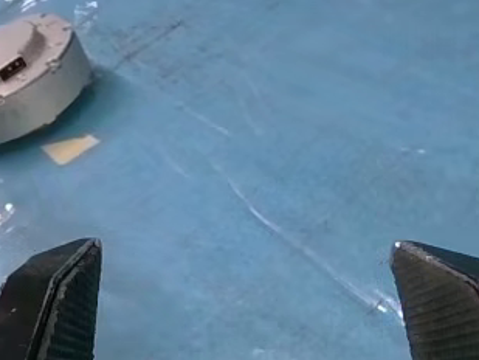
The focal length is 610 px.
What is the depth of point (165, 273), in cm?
25.0
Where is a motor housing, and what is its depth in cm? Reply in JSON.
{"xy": [16, 79], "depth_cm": 33.2}
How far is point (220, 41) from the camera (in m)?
0.368
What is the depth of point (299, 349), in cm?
20.7
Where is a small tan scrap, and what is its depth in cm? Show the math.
Location: (67, 148)
Endpoints: (49, 156), (98, 140)
Apparent size = sqrt((98 - 49)**2 + (156 - 140)**2) = 52 px
Actual size ~ 2.9 cm
Distance from the camera = focal length * actual size / apparent size = 610 * 2.9 / 52 = 34.0 cm
